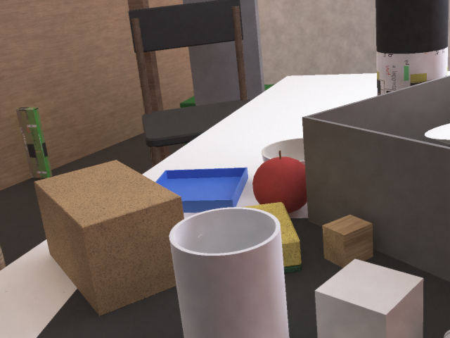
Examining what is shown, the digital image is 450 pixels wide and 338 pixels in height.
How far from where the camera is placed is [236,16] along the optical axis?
7.176 feet

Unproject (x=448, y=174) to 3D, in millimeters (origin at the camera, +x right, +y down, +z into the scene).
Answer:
(183, 5, 472)

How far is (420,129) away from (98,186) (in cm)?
40.1

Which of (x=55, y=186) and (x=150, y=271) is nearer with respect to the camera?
(x=150, y=271)

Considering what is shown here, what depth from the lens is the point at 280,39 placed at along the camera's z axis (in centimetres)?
382.0

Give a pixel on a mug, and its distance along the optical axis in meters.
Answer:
[230, 279], 0.371 meters

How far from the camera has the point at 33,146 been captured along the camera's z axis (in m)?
3.064

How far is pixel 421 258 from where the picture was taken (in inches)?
20.52

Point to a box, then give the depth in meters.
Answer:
(110, 232), 0.493 meters

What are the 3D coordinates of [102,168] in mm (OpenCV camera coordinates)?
(-132, 0, 625)

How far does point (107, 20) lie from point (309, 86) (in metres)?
2.410

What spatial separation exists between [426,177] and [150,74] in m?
2.068

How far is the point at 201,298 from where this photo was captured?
1.249 ft

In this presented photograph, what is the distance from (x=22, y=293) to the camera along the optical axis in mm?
561

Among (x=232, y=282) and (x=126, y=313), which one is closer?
(x=232, y=282)

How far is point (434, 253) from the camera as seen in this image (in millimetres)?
507

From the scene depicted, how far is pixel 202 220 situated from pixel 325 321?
11.5 cm

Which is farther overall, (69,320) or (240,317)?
(69,320)

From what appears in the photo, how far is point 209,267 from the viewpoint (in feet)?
1.212
